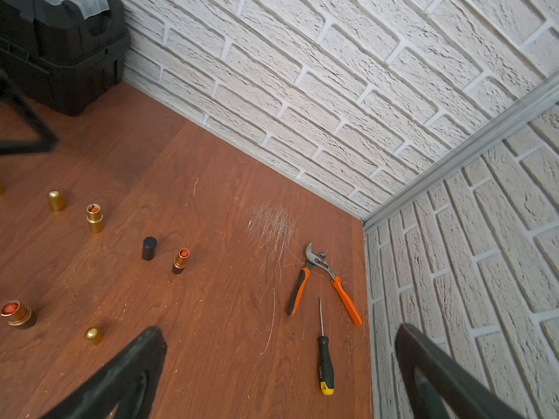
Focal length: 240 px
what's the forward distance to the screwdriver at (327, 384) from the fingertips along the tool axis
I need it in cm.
Approx. 18.6 centimeters.
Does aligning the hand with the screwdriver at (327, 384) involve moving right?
Yes
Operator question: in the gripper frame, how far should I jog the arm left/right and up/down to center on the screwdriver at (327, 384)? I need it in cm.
Right by 7.9 centimeters, down by 37.5 centimeters.
